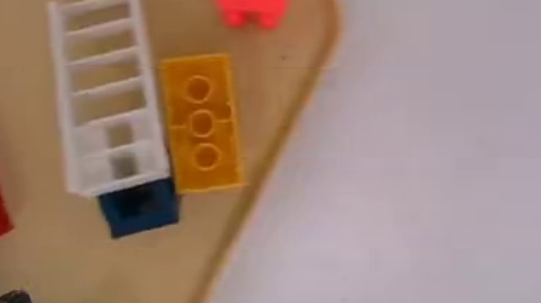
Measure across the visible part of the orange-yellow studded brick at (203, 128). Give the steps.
Real size ≈ 6.4 cm
Edges: (194, 56), (212, 190)
Apparent size = sqrt((212 - 194)^2 + (190 - 56)^2) = 135 px
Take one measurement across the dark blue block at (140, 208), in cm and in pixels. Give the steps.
Real size ≈ 3.4 cm
Edges: (104, 218), (178, 198)
Apparent size = sqrt((178 - 104)^2 + (218 - 198)^2) = 77 px
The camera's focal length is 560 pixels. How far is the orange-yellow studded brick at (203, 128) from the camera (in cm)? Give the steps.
Depth = focal length * real size / apparent size = 560 * 6.4 / 135 = 26.5 cm
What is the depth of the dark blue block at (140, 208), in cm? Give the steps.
Depth = focal length * real size / apparent size = 560 * 3.4 / 77 = 24.7 cm
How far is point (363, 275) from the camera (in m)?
0.30
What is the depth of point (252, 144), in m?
0.29
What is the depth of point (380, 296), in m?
0.30
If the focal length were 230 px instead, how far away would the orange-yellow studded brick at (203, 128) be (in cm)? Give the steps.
Depth = focal length * real size / apparent size = 230 * 6.4 / 135 = 10.9 cm
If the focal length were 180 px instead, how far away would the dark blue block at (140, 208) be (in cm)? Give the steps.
Depth = focal length * real size / apparent size = 180 * 3.4 / 77 = 7.9 cm
